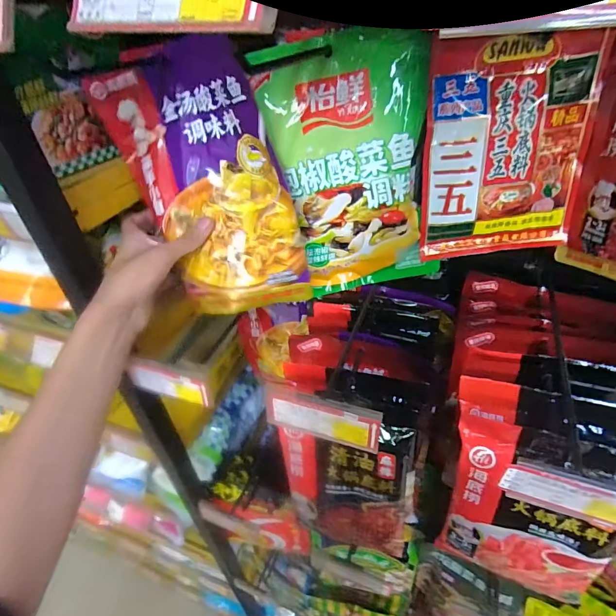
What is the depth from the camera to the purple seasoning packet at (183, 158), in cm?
39.4
